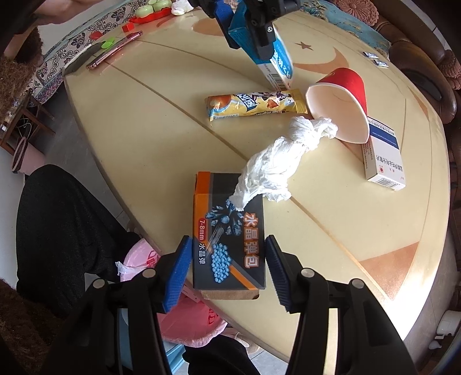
true width of the dark box (meters): 0.05
distance from camera to the twisted tissue located at [266, 173] (meters): 0.12
